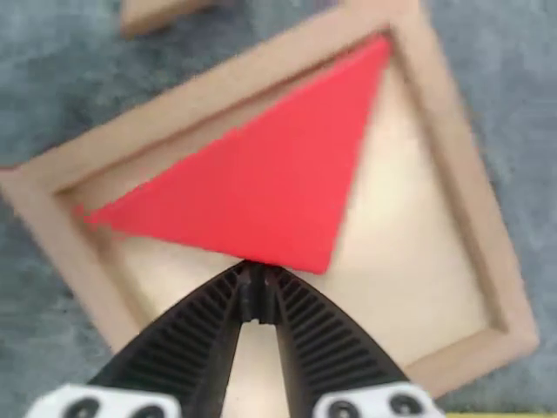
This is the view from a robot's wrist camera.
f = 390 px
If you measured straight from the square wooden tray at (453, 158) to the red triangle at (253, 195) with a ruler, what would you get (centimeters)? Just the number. 6.3
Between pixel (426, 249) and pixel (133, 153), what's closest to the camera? pixel (133, 153)
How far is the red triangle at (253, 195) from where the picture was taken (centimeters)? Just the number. 11.5
